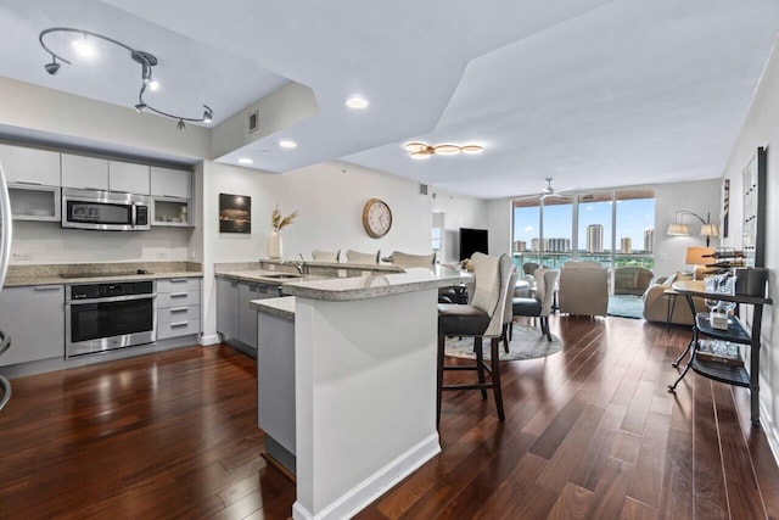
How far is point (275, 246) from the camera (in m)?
4.805
